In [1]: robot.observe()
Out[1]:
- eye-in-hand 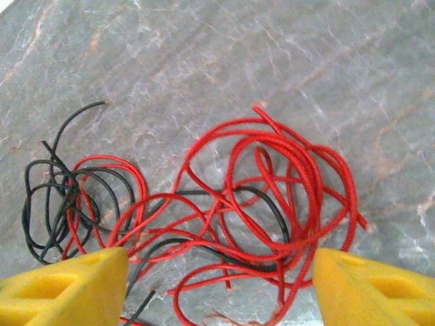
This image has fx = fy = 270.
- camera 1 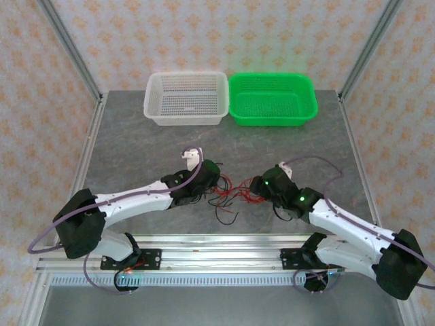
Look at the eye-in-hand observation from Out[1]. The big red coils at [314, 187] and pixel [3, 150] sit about 38 centimetres from each other.
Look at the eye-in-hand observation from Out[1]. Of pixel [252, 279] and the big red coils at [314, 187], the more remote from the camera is pixel [252, 279].
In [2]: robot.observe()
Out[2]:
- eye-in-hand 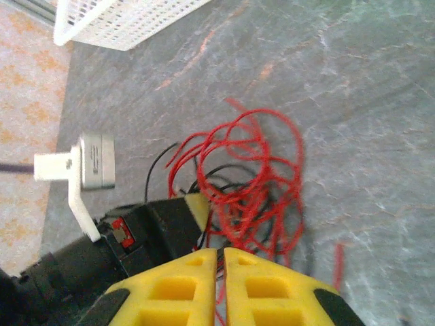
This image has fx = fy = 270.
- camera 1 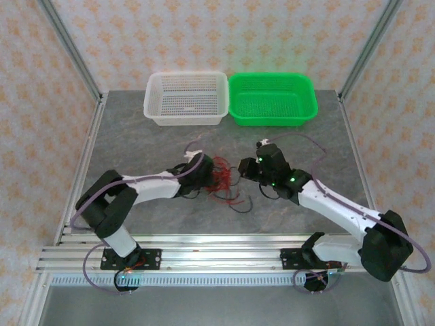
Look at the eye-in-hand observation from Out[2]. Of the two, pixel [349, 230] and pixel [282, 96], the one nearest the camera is pixel [349, 230].
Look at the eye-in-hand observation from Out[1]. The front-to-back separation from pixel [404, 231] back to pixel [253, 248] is 4 centimetres.
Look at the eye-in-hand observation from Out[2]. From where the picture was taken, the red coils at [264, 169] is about 25 centimetres away.
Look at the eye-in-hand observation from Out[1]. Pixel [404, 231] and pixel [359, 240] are 2 centimetres apart.
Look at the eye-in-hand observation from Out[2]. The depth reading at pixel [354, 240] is 20 centimetres.
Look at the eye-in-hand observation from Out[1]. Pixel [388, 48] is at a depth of 15 centimetres.
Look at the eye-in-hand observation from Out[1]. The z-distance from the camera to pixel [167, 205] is 21 centimetres.
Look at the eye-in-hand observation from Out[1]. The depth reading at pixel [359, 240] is 15 centimetres.
